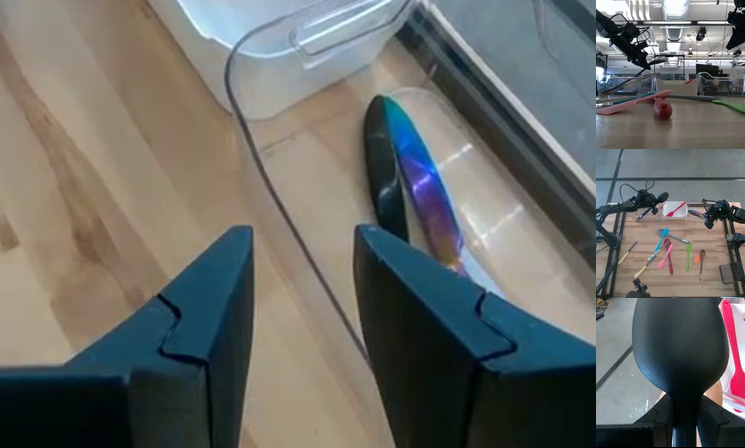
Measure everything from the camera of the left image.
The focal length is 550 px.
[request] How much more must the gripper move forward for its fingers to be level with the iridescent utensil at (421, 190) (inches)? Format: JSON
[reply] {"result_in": 7.9}
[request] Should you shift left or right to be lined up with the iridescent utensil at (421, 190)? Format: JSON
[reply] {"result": "right"}
